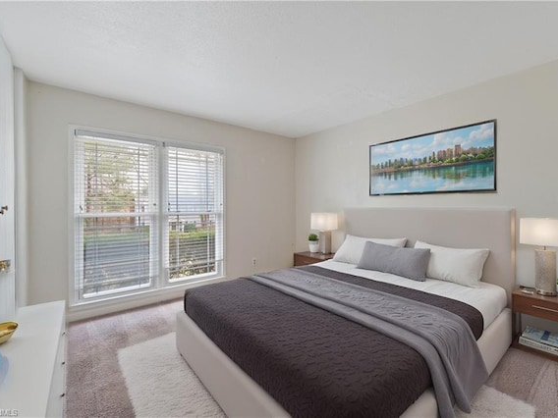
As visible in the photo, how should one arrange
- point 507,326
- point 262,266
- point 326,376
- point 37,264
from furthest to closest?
1. point 262,266
2. point 37,264
3. point 507,326
4. point 326,376

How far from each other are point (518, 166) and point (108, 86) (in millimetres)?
4229

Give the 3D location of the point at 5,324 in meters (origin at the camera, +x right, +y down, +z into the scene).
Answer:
(-1.67, 0.71, 1.78)

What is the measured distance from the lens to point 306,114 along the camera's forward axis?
12.5ft

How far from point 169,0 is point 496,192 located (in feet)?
10.7

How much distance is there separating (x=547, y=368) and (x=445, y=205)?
1657 millimetres

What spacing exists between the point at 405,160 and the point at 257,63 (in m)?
2.14

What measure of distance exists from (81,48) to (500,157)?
12.9 feet

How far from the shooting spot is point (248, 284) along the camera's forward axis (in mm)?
2619

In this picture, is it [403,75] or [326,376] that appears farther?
[403,75]

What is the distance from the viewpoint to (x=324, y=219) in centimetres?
415

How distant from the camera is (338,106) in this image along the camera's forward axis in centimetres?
351

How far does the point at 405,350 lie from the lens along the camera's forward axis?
1.41 meters

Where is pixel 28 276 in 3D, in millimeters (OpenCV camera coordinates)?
(-2534, 684, 2941)

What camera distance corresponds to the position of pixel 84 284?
3.25 m

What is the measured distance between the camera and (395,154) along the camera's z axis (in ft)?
11.7

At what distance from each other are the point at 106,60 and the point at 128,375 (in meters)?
2.62

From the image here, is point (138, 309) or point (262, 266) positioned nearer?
point (138, 309)

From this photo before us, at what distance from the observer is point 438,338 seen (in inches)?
61.2

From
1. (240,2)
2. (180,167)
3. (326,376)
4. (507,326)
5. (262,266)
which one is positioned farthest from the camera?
(262,266)

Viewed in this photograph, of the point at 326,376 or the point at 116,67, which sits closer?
the point at 326,376

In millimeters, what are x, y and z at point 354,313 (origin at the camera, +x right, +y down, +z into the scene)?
(513, 708, 1867)

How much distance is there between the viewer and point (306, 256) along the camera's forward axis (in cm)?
418
